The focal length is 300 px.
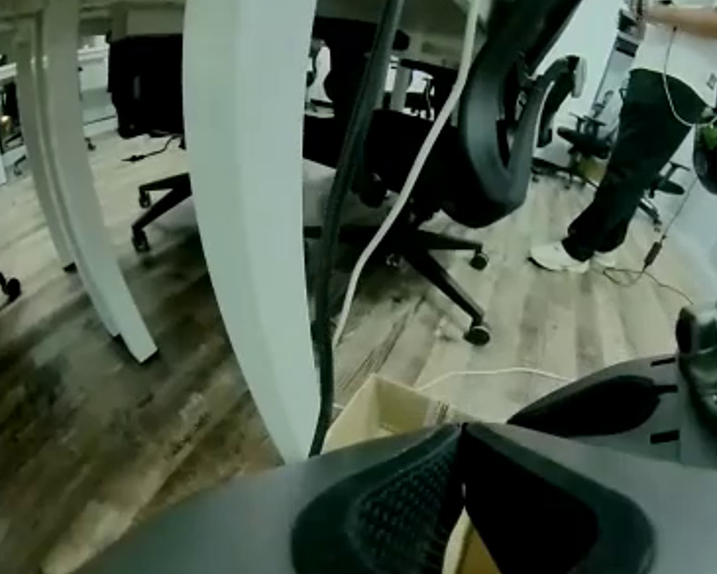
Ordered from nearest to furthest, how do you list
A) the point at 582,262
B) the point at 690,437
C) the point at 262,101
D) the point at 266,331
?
the point at 690,437, the point at 262,101, the point at 266,331, the point at 582,262

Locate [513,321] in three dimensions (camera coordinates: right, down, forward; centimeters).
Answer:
(45.9, 10.7, 80.4)

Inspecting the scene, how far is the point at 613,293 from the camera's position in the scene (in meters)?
0.941

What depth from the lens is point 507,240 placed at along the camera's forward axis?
1.213 metres

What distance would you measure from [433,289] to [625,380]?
80.0 cm

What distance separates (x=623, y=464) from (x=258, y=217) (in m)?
0.200

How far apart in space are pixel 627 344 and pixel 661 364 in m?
0.957

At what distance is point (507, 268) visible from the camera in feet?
3.390

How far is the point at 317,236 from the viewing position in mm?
963

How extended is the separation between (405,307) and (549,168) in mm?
3049

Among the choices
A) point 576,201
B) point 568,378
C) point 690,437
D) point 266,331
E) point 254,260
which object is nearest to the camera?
point 690,437

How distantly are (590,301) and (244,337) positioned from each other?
1159 millimetres

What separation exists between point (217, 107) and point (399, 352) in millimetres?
649

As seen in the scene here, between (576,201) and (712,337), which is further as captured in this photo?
(576,201)

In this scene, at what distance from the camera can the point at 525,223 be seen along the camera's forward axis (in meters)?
1.406

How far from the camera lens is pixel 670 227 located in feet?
5.780

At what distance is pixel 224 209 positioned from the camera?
0.172 meters

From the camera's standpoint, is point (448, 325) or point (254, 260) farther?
point (448, 325)

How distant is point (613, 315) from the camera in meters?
0.835

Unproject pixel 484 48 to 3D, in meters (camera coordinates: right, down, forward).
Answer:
(0.168, -0.374, 0.355)

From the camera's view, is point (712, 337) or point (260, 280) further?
point (260, 280)

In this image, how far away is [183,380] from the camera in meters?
0.623

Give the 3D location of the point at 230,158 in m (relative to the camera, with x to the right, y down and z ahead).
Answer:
(-0.068, -0.064, 0.150)
